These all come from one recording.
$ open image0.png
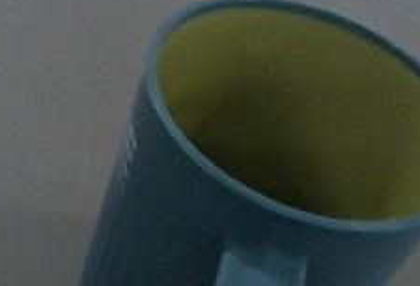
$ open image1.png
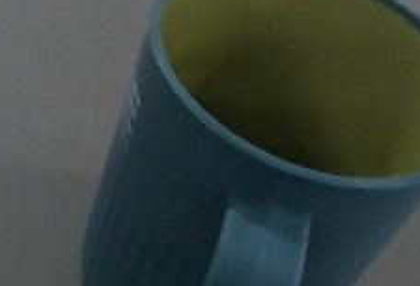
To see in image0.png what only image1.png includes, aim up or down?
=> Down.
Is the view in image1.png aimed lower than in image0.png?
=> Yes.
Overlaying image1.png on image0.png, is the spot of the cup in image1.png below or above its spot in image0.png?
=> Above.
